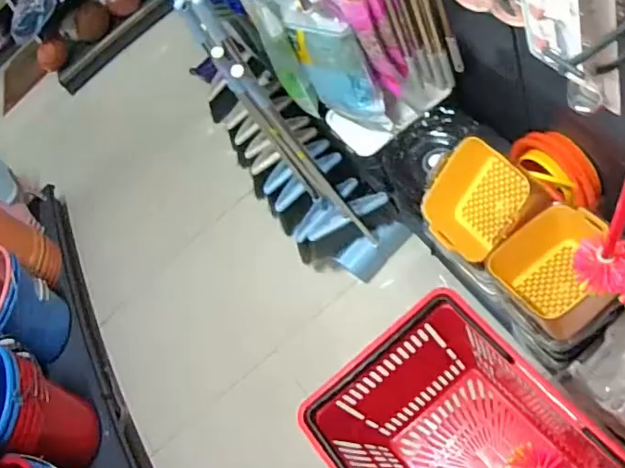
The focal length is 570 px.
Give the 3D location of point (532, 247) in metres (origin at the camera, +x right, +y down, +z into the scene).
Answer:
(0.458, 0.031, 1.130)

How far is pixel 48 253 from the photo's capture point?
2.213 meters

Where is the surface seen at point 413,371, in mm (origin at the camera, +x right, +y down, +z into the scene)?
(160, 231, 930)

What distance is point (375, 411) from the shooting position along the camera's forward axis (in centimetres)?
94.8

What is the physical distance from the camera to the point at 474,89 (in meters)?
1.406

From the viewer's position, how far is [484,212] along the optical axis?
4.112 feet

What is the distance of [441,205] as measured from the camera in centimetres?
126.9

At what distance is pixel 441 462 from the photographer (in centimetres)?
98.1

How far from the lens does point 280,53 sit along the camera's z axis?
1462 mm

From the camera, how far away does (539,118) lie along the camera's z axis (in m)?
1.366

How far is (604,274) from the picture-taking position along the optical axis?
744 millimetres
